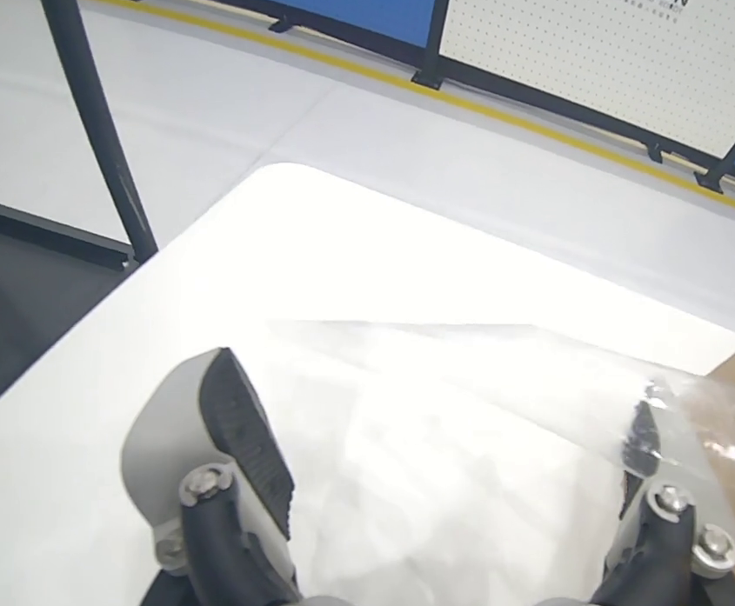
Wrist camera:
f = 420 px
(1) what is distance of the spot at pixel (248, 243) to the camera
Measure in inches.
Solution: 11.6
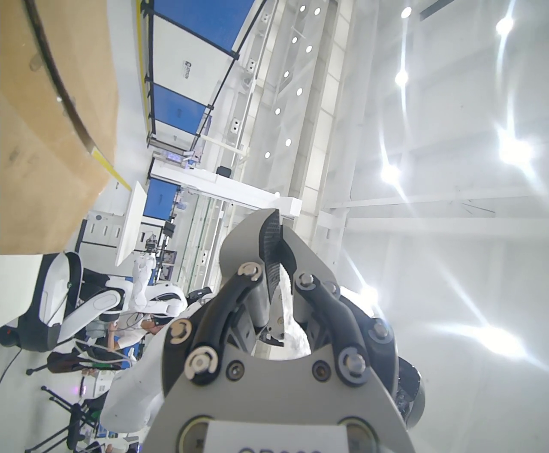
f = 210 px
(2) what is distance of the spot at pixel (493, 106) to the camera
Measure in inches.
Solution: 132.1
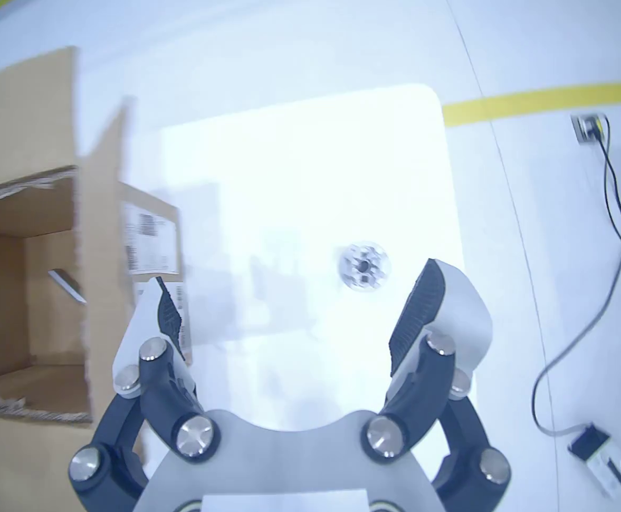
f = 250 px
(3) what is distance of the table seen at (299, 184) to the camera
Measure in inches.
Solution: 14.5
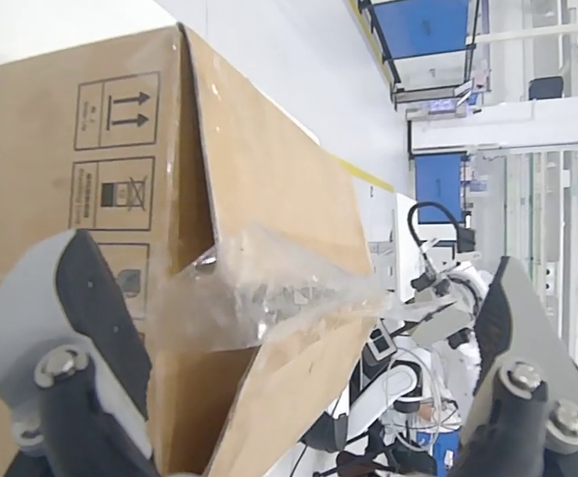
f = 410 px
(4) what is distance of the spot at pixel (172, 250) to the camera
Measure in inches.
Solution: 7.0
